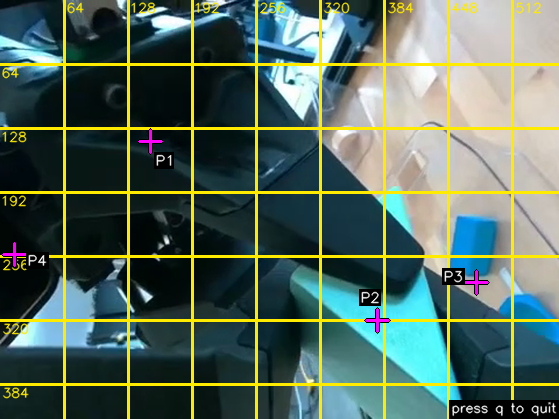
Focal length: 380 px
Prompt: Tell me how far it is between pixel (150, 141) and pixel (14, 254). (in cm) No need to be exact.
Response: In the real scene, pixel (150, 141) and pixel (14, 254) are separated by 6 centimeters, point to point.

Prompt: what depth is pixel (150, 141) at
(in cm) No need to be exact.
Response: In camera coordinates, pixel (150, 141) has a depth of 9 centimeters.

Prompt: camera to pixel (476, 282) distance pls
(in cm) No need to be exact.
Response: From the viewpoint of this photo, pixel (476, 282) is 40 centimeters away.

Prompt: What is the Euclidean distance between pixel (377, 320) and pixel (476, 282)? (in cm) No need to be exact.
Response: A string stretched from pixel (377, 320) to pixel (476, 282) would measure 40 centimeters.

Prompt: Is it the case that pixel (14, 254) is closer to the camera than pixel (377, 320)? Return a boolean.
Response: False

